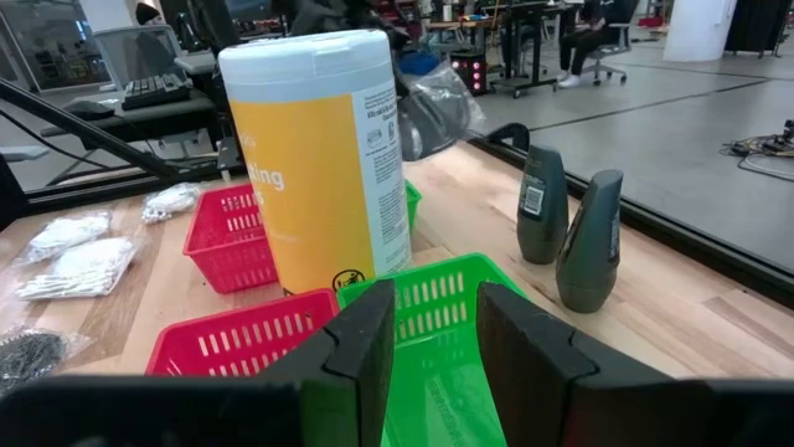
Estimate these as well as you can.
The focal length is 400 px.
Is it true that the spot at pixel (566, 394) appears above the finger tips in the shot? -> no
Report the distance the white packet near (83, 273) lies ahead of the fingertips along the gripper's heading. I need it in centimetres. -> 26.8cm
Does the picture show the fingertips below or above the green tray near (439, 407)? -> above
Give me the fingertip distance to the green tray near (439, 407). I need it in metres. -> 0.172m
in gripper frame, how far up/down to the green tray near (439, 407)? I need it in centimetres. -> 14.0cm down
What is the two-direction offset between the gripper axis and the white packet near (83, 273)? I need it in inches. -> 13.2in to the left, 5.3in down
